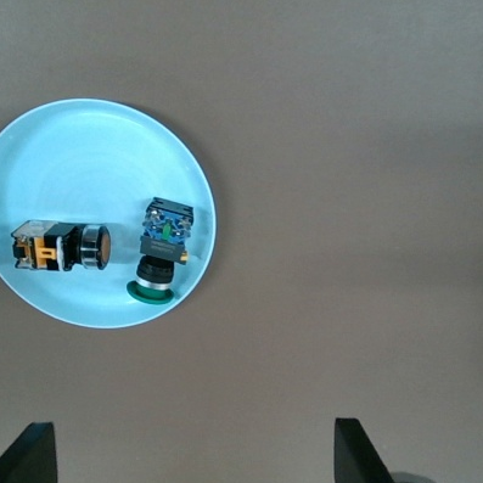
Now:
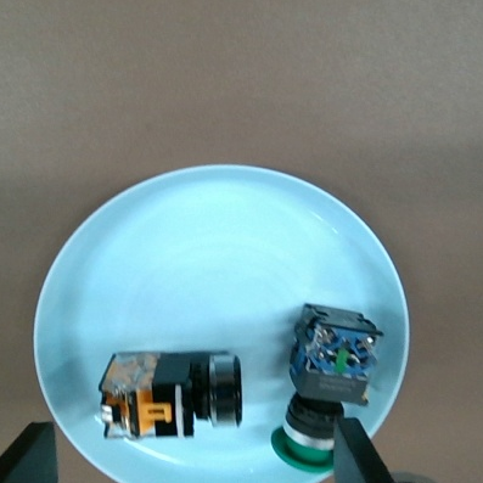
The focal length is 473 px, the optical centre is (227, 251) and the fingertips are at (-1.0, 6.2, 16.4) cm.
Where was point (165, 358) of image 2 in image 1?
[60, 224]
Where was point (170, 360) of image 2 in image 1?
[62, 225]
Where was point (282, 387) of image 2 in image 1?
[137, 253]
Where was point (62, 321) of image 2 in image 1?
out of view
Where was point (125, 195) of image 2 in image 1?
[30, 112]
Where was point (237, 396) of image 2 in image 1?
[99, 249]
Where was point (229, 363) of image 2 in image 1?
[97, 229]
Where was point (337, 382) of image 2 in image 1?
[163, 245]
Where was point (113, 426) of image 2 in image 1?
[22, 261]
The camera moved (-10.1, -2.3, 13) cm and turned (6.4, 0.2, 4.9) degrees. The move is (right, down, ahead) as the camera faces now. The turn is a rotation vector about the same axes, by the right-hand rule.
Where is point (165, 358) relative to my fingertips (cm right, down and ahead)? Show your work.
Same point in image 1: (60, 224)
Lens distortion: small
With the camera's turn undone = (60, 224) rotated by (-6.4, -0.2, -4.9) degrees = (58, 291)
Disparity in x = 58 - 165 = -107 px
Pixels from centre = 58 - 227 = -169 px
Depth = (focal length · move right - pixels from centre · move ahead) / disparity = (473 · (-10.1) - (-169) · 13) / (-107) = (-4777.3 - (-2197)) / (-107) = -2580.3 / (-107) = 24.1 cm
Right of the camera = (x - centre x) · depth / focal length = (165 - 227) · 24.1 / 473 = -3.2 cm
Down from the camera = (y - centre y) · depth / focal length = (358 - 251) · 24.1 / 473 = 5.5 cm
Offset = (right, down, depth) - fingertips = (-3.2, 5.5, 24.1) - (-1.0, 6.2, 16.4) = (-2.2, -0.7, 7.7) cm
Would closing now pinch that exact spot? no
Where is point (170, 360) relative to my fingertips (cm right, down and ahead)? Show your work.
Same point in image 1: (62, 225)
Lens distortion: small
With the camera's turn undone = (62, 225) rotated by (-6.4, -0.2, -4.9) degrees = (60, 292)
Disparity in x = 60 - 170 = -110 px
Pixels from centre = 60 - 227 = -167 px
Depth = (focal length · move right - pixels from centre · move ahead) / disparity = (473 · (-10.1) - (-167) · 13) / (-110) = (-4777.3 - (-2171)) / (-110) = -2606.3 / (-110) = 23.7 cm
Right of the camera = (x - centre x) · depth / focal length = (170 - 227) · 23.7 / 473 = -2.9 cm
Down from the camera = (y - centre y) · depth / focal length = (360 - 251) · 23.7 / 473 = 5.5 cm
Offset = (right, down, depth) - fingertips = (-2.9, 5.5, 23.7) - (-1.0, 6.2, 16.4) = (-1.9, -0.7, 7.3) cm
Would closing now pinch that exact spot? no
